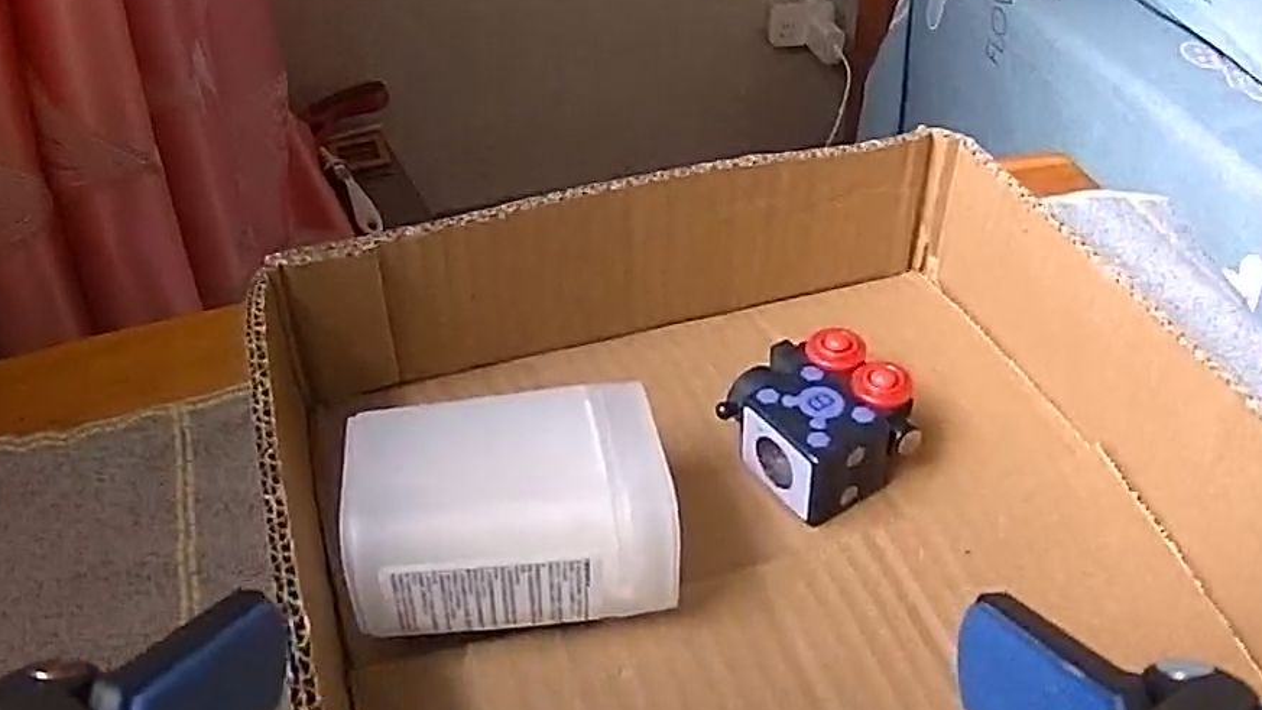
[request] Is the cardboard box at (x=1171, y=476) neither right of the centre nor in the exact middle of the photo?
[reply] No.
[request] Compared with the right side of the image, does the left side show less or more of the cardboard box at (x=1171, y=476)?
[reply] Less.
